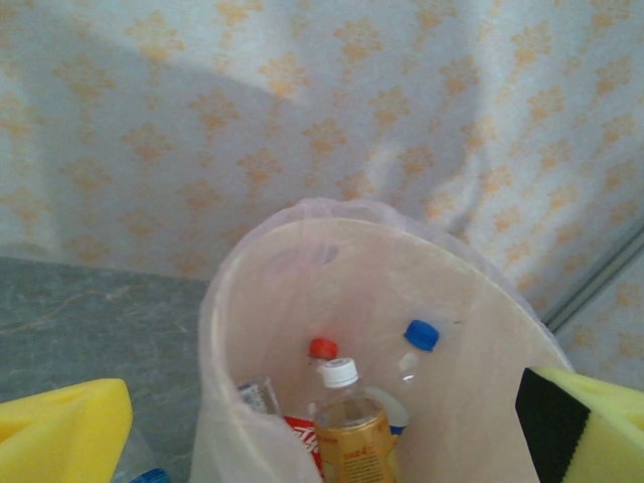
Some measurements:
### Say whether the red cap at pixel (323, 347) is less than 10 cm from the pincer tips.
no

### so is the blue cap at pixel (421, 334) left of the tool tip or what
no

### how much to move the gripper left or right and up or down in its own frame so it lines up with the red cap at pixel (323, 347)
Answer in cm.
0.2 cm right, then 21.0 cm down

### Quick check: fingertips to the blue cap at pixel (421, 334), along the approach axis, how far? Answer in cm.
~23.0 cm

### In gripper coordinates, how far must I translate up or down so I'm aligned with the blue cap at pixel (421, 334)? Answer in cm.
16.8 cm down

